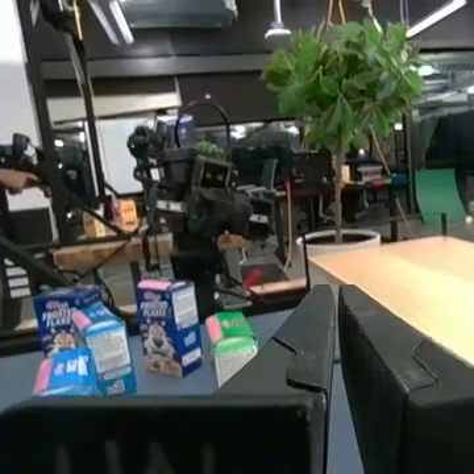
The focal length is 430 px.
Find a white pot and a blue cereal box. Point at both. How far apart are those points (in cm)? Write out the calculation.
White pot: at (312, 236), depth: about 71.6 cm
Blue cereal box: at (169, 324), depth: about 55.4 cm
Offset across the image: about 22.1 cm
Depth offset = 71.6 - 55.4 = 16.2 cm
Total distance = sqrt(offset across the image^2 + depth offset^2) = sqrt(22.1^2 + 16.2^2) = 27.4 cm
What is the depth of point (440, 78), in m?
4.768
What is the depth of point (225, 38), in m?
4.459
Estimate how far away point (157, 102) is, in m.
4.495
